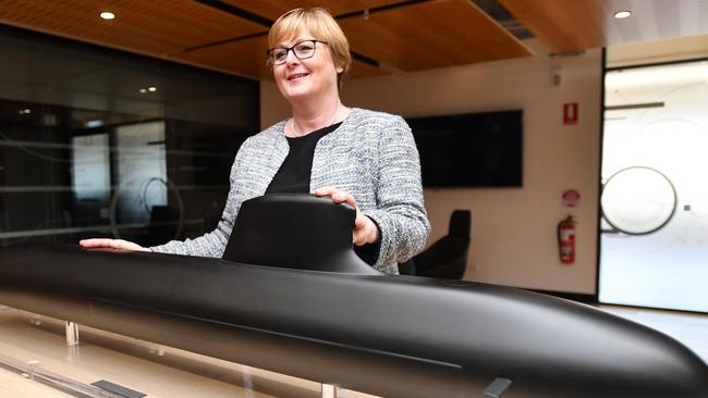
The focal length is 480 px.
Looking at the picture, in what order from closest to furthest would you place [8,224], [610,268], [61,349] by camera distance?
1. [61,349]
2. [8,224]
3. [610,268]

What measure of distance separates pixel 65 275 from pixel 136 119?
3550 millimetres

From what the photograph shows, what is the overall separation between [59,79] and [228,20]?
5.17 ft

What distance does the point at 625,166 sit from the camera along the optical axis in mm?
4035

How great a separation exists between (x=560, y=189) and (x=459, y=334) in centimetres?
398

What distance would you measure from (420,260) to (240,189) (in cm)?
280

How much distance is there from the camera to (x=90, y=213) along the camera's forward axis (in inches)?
154

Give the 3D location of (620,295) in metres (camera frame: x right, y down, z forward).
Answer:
(2.26, 0.82, 4.06)

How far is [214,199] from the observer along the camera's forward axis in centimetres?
500

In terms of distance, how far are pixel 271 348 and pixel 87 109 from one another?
3863mm

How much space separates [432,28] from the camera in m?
3.34

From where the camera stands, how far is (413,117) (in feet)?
16.0

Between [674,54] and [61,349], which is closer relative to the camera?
[61,349]

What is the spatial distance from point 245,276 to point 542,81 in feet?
13.4

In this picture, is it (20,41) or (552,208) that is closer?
(20,41)

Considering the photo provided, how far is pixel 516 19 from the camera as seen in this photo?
3.13 meters

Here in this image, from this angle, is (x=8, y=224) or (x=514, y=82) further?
(x=514, y=82)

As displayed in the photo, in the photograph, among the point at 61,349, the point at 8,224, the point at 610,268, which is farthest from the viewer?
the point at 610,268

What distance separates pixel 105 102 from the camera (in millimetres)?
4031

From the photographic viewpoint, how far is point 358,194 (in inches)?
35.7

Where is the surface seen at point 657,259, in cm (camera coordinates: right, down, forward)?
(252, 50, 397)

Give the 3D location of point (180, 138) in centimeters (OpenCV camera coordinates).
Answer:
(-169, -59, 465)

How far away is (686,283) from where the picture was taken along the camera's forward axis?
387cm
